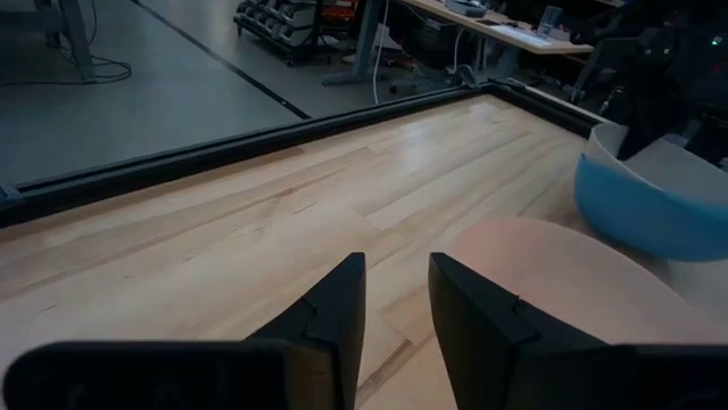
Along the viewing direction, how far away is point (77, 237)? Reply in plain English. Seen from the camera, point (77, 237) lies at a depth of 25.1 centimeters.
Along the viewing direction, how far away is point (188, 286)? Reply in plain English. Seen from the camera, point (188, 286) lies at a depth of 24.0 centimeters.
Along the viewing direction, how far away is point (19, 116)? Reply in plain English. Seen from the camera, point (19, 116) lies at a depth of 167.1 centimeters.
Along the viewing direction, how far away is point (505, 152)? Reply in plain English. Seen from the camera, point (505, 152) lies at a depth of 52.6 centimeters.
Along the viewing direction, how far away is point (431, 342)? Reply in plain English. Seen from the camera, point (431, 342) lies at a depth of 24.8 centimeters.
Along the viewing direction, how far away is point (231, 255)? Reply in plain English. Seen from the camera, point (231, 255) lies at a depth of 26.8 centimeters.
